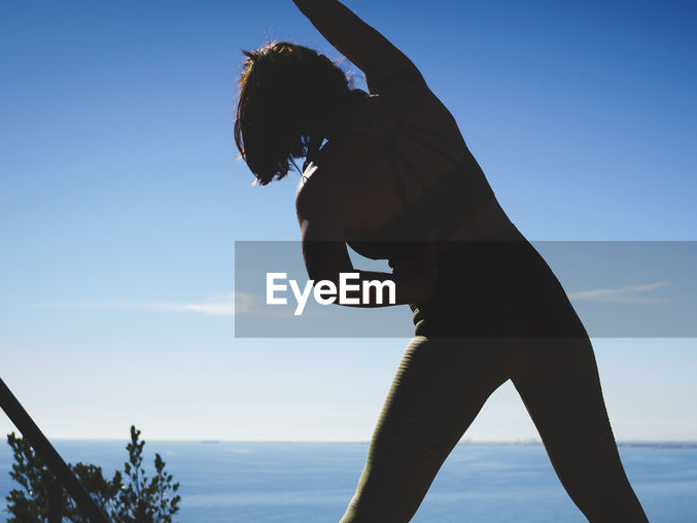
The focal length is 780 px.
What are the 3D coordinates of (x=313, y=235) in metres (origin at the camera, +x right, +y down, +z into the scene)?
(-0.08, -0.06, 1.91)

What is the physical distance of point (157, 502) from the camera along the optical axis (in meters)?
8.80

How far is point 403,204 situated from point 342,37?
485 millimetres

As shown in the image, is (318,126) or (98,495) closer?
(318,126)

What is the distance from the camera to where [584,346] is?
203 centimetres

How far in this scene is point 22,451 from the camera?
781 cm

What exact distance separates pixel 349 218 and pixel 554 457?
864 millimetres

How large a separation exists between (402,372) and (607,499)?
0.68 meters

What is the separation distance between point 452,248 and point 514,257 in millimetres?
169

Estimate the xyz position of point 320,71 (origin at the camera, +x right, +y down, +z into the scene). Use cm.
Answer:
(-7, -50, 208)

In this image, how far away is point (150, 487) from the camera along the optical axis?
880 cm

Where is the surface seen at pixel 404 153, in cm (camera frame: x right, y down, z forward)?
(15, -28, 201)

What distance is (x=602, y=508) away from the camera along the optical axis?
2.04 metres

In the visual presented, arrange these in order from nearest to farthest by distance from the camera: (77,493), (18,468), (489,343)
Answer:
(489,343) → (77,493) → (18,468)

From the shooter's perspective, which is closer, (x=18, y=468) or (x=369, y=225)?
(x=369, y=225)

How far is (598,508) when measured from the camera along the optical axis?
2036mm

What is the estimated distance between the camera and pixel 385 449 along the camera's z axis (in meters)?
1.95

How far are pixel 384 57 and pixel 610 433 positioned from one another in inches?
47.3

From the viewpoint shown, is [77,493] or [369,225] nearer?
[369,225]

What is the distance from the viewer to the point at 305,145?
2091 millimetres

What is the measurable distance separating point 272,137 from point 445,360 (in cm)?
74

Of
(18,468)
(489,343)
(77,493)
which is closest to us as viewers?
(489,343)

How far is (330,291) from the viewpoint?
6.32ft
